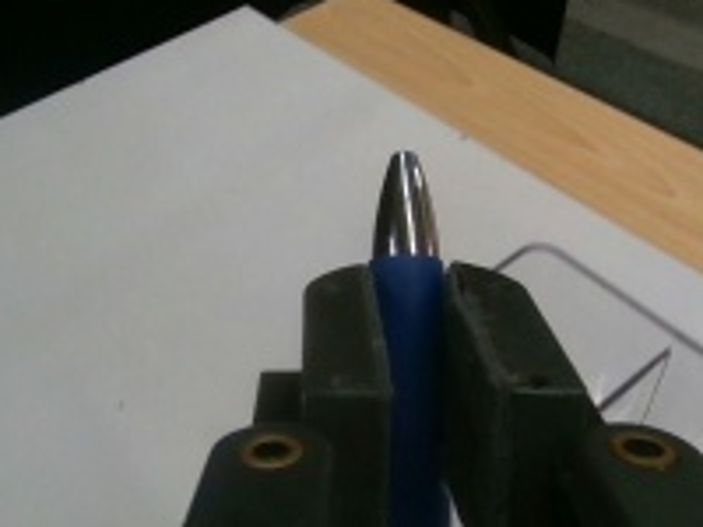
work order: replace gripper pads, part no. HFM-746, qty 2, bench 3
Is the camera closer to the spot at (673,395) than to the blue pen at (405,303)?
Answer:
Nope.
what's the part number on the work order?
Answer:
HFM-746
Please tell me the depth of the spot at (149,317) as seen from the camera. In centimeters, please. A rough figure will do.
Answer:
33
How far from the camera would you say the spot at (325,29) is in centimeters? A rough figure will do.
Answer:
53
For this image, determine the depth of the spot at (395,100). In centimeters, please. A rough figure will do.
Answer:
43
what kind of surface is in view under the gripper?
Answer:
white paper on a wooden table
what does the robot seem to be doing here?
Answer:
it's holding a pen over paper, maybe to draw or write.
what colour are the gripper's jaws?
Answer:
dark grey or black
